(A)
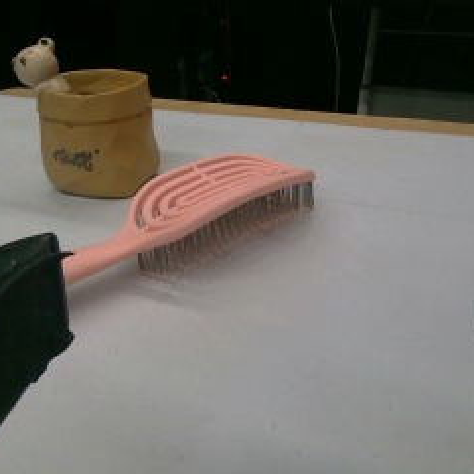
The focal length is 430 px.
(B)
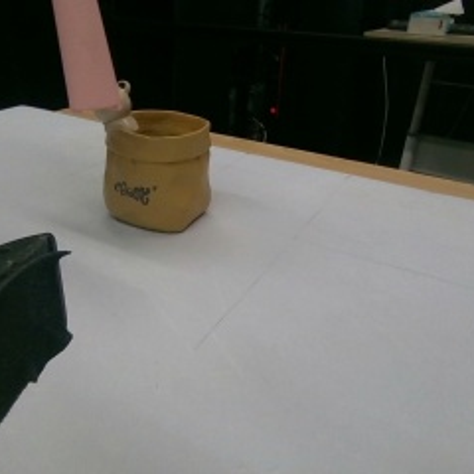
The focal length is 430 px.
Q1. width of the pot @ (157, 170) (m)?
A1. 0.077 meters

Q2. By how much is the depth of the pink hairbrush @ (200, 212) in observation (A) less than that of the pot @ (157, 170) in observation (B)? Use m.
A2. 0.082 meters

